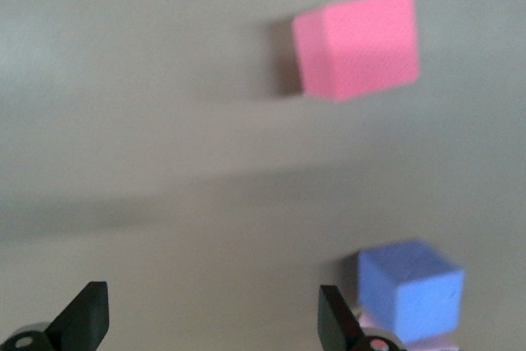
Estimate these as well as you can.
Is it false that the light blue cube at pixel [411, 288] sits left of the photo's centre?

yes

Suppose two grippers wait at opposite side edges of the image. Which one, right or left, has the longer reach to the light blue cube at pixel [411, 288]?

left

